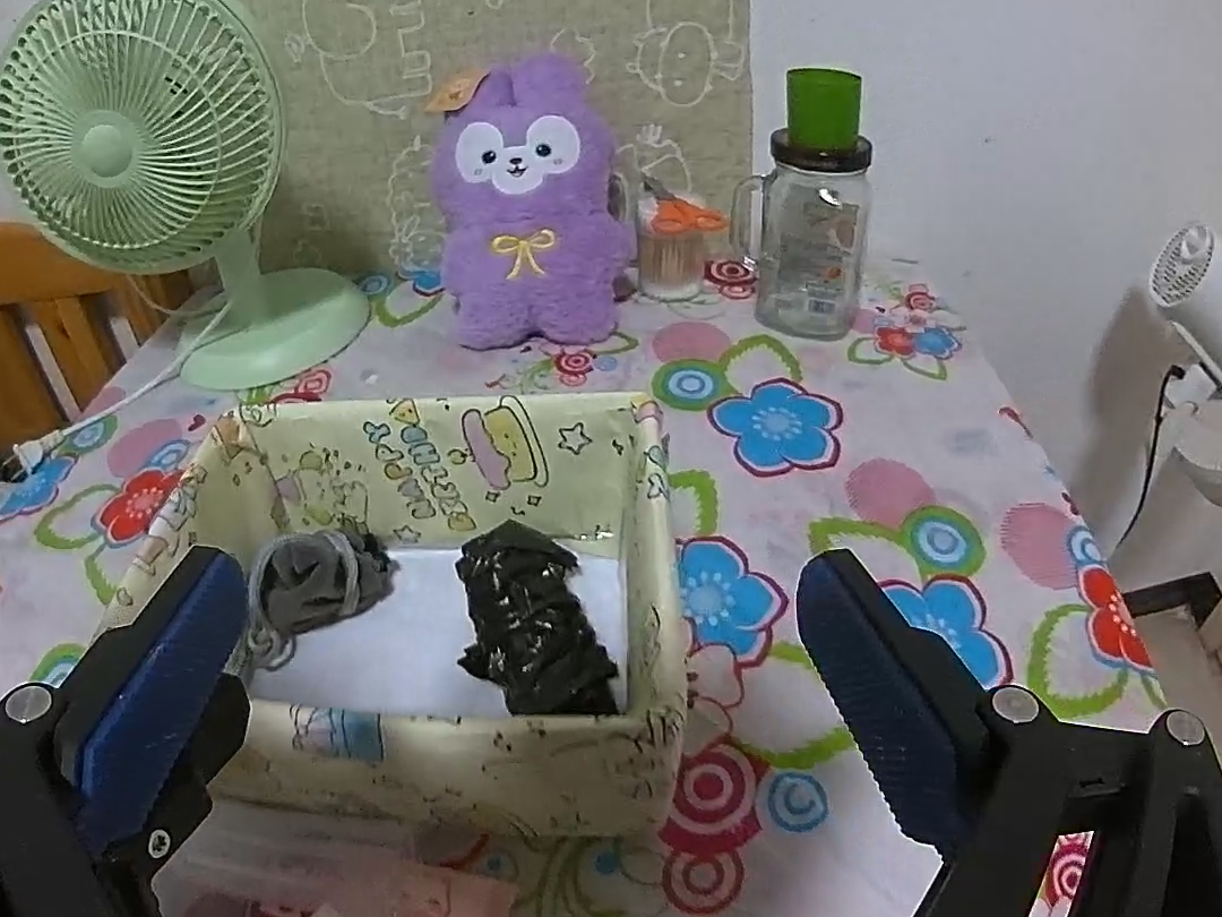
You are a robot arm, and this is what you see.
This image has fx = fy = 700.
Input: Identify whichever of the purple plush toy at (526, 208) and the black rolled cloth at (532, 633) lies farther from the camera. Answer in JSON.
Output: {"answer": "purple plush toy"}
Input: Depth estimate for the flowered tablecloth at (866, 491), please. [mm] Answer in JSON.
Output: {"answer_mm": 345}
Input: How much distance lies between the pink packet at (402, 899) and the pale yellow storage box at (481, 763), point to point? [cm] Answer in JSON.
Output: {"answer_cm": 8.8}
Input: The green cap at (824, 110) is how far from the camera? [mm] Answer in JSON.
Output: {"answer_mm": 397}
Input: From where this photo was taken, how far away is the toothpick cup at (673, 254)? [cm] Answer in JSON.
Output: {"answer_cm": 52.1}
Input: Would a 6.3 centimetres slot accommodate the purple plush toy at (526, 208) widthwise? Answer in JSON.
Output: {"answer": false}
